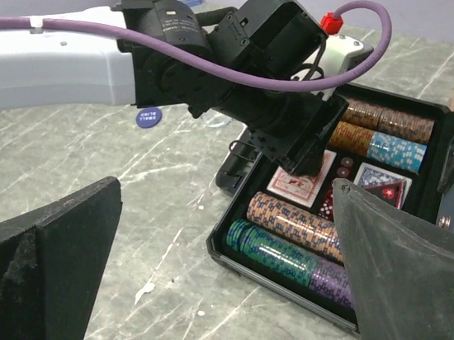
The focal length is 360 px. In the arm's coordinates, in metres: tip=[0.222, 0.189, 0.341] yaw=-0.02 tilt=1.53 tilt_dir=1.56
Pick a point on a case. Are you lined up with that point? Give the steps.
Case: at (245, 174)
Where the gripper would land if lowered vertically: (293, 331)
Offset right in the image ≈ -0.046 m
Offset up in the image ≈ 0.186 m
Image right, in the arm's axes = (cos(yaw), sin(yaw)) = (cos(-0.02), sin(-0.02)) = (1.000, -0.020)
Image up, in the arm's axes = (-sin(yaw), cos(yaw)) = (0.020, 1.000)
Move = offset right × image right + offset up × image up = -0.046 × (1.000, -0.020) + 0.186 × (0.020, 1.000) = (-0.042, 0.187) m
Goal = tip + move = (0.222, 0.189) + (-0.042, 0.187) = (0.180, 0.376) m
Distance to move = √((-0.042)² + 0.187²) = 0.192 m
Lined up (within 0.02 m)? 0.192 ≥ 0.02, so no
